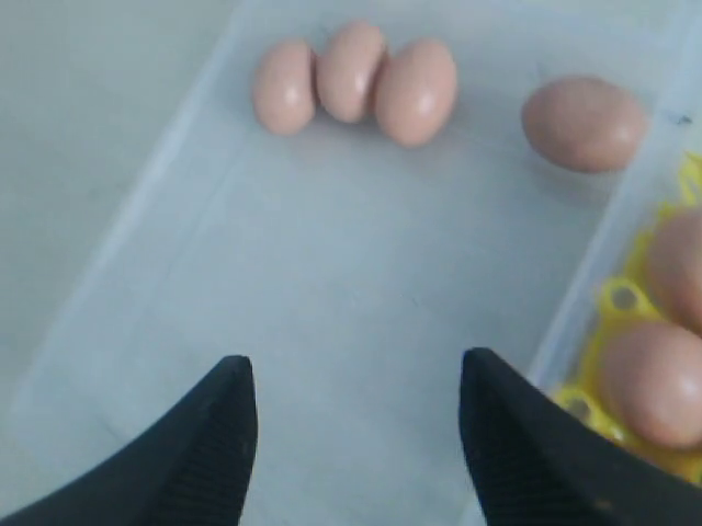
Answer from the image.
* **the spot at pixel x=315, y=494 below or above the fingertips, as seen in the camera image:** Below.
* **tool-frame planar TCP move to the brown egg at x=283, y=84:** Left: 38 millimeters / up: 49 millimeters.
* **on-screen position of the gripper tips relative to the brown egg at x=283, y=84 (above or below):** Below.
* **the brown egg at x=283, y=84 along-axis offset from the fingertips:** 231 millimeters.
